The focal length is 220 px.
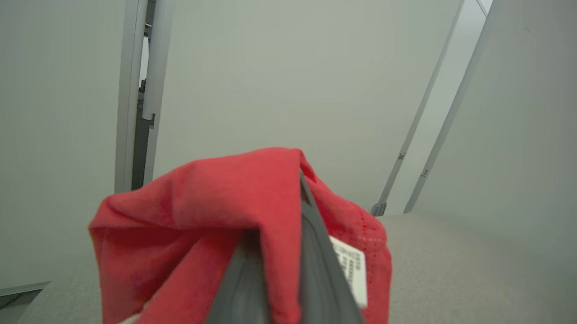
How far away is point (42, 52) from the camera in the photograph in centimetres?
34.5

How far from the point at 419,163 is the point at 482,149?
275 mm

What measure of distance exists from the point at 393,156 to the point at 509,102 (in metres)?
0.464

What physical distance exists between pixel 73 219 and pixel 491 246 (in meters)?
1.074

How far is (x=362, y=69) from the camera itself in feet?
2.417

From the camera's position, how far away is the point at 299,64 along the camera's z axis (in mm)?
606

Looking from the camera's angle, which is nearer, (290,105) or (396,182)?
(290,105)

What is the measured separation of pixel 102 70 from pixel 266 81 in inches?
13.52

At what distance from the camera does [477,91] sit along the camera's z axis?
0.856 meters

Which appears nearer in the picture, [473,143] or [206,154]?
[206,154]

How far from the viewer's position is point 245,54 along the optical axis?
52.4cm

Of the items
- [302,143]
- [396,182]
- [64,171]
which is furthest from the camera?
[396,182]

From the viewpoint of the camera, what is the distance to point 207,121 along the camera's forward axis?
54.0cm

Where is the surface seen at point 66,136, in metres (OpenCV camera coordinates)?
(-0.419, -0.047, 0.406)

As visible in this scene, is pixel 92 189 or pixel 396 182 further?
pixel 396 182

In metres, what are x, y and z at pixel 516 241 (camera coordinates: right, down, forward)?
(0.776, 0.273, 0.693)

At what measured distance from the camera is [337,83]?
0.704 m

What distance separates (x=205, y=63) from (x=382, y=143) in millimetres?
800

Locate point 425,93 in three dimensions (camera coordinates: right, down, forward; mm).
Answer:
(650, -312, 1004)

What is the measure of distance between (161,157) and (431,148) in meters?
1.112

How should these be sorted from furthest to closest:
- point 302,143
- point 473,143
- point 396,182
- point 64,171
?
1. point 396,182
2. point 473,143
3. point 302,143
4. point 64,171

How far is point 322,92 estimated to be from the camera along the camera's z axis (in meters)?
0.686

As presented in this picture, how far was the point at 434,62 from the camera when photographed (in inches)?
37.02
